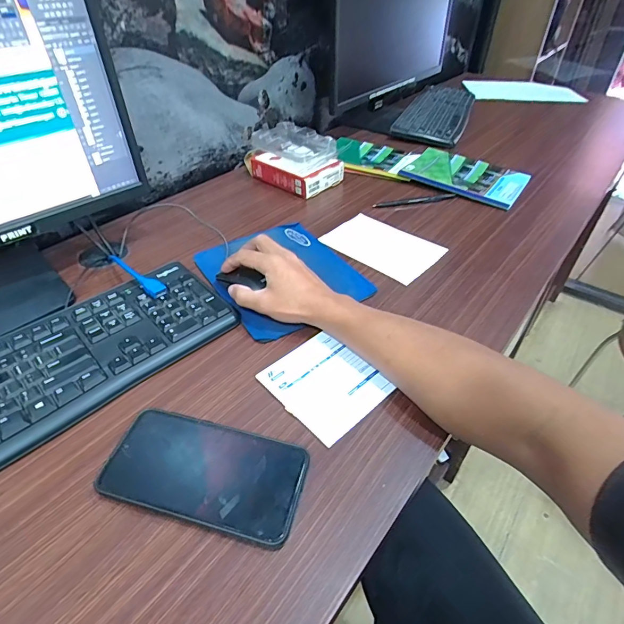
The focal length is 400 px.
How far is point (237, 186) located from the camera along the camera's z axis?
30.34 inches

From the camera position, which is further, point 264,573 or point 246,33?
point 246,33

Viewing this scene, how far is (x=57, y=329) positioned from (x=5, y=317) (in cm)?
8.7

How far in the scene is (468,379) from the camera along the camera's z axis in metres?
0.336

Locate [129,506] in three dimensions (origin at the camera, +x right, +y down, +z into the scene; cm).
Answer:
(-14.4, 15.3, 31.5)

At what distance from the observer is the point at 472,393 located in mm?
333

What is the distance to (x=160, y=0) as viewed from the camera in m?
0.605

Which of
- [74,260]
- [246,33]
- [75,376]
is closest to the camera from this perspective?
[75,376]

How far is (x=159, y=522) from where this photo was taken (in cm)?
30.7

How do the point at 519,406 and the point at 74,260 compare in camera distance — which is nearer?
the point at 519,406

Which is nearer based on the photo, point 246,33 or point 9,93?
point 9,93

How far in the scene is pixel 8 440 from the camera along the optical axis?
346 mm

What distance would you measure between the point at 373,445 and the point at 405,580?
9.87 inches

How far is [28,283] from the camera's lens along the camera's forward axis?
0.519 metres

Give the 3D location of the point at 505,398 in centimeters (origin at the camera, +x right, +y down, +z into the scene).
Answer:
(15.5, 6.9, 31.9)

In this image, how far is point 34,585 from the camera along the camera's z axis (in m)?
0.280

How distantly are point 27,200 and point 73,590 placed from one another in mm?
441

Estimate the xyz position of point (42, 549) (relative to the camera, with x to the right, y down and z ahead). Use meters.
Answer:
(-0.200, 0.176, 0.296)

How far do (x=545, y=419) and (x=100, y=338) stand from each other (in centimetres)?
42.7

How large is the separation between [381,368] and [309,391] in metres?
0.075

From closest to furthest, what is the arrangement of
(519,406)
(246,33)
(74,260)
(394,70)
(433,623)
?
(519,406), (433,623), (74,260), (246,33), (394,70)

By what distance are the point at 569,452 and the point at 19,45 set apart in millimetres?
621

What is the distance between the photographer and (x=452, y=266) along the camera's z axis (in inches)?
21.71
